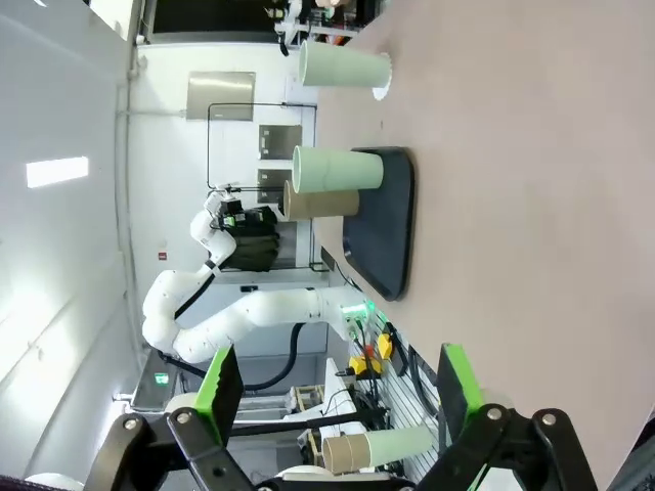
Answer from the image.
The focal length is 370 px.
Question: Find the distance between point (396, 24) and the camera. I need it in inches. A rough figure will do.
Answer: 22 in

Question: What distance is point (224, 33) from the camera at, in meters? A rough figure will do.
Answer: 3.79 m

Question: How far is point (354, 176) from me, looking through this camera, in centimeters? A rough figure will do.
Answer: 65 cm

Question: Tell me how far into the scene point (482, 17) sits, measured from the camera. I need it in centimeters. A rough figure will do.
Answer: 35 cm

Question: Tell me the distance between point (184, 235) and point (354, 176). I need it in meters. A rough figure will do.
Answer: 4.04 m

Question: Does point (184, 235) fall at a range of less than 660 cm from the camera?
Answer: Yes

